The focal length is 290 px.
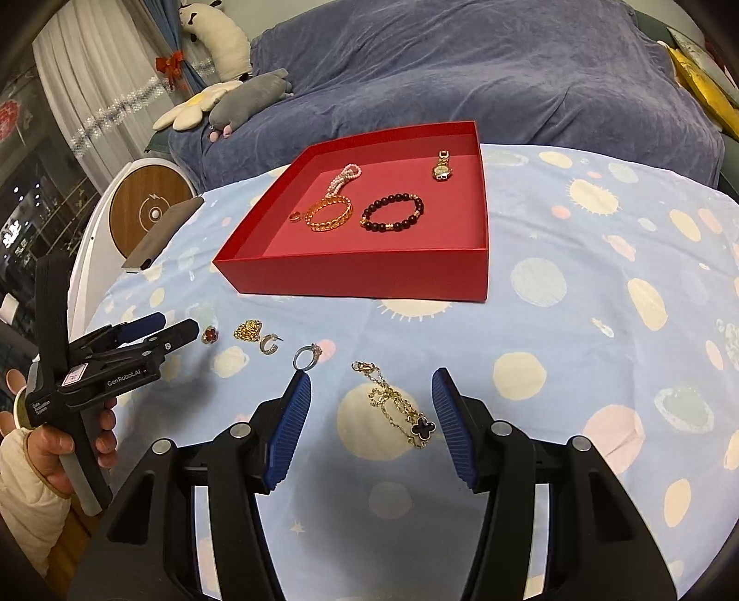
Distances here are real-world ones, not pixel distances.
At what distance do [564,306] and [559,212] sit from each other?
0.11m

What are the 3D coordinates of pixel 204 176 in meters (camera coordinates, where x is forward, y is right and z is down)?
(1.046, -0.751, -0.560)

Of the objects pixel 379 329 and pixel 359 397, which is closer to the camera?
pixel 359 397

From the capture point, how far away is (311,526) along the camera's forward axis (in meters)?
0.13

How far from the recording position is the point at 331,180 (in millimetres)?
375

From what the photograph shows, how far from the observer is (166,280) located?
35.7cm

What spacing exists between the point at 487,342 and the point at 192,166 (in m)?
1.39

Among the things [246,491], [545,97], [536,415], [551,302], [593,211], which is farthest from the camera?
[545,97]

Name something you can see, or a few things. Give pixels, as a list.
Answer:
- gold clover chain [396, 402]

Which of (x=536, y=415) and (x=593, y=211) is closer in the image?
(x=536, y=415)

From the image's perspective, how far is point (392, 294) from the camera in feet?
0.69

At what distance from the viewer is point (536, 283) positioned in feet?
0.62

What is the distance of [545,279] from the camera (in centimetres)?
18.8

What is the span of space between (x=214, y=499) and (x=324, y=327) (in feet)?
0.58

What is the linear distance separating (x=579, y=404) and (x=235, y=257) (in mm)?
320

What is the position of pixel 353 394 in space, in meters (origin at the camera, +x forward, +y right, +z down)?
(0.180, -0.011, 0.062)

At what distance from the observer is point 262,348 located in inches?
8.80

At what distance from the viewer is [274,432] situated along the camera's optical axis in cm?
7.6
